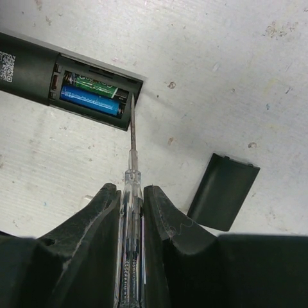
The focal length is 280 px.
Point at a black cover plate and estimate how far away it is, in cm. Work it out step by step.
Pixel: (222, 190)
Endpoints: (200, 183), (243, 201)
Apparent size = √((243 − 200)² + (201 − 183)²) = 47 px
Physical size ≈ 3.9 cm
Distance from the camera = focal length × physical size / apparent size = 280 × 3.9 / 47 = 23.2 cm
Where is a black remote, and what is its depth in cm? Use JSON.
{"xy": [27, 67], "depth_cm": 19.0}
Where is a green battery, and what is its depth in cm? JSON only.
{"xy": [92, 85], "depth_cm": 19.5}
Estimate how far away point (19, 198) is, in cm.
25.6
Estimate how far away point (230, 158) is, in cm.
22.1
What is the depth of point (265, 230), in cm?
24.7
